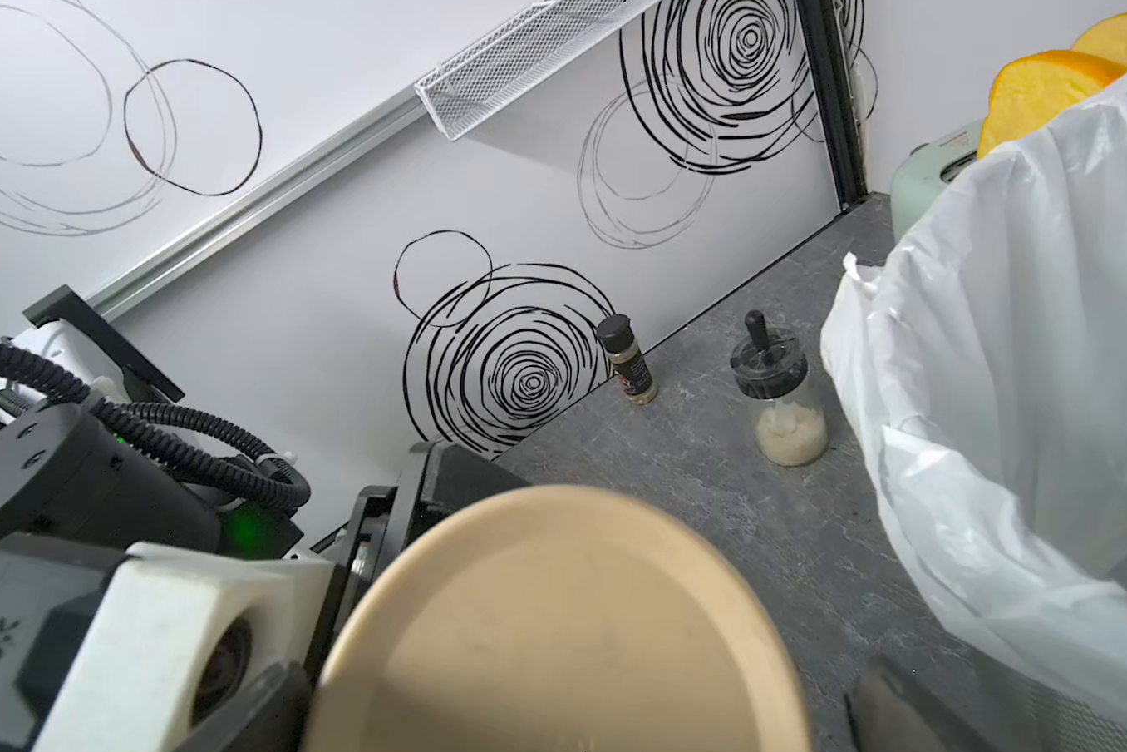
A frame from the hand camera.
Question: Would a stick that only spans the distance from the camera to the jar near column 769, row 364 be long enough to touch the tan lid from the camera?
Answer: yes

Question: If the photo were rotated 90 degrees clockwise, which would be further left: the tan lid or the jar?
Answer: the tan lid

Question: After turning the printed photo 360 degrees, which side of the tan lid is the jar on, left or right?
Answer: right

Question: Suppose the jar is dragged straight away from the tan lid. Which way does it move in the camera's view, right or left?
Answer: right

